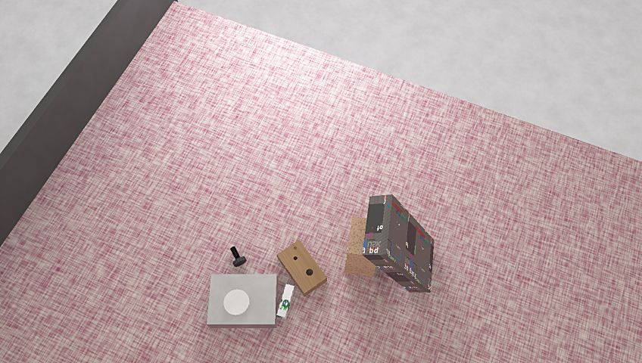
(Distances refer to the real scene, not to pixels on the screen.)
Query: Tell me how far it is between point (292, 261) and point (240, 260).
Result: about 9.1 centimetres
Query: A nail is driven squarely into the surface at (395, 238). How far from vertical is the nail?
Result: about 61 deg
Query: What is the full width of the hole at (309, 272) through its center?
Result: about 1.2 centimetres
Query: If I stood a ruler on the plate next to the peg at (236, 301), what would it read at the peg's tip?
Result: about 0.6 centimetres
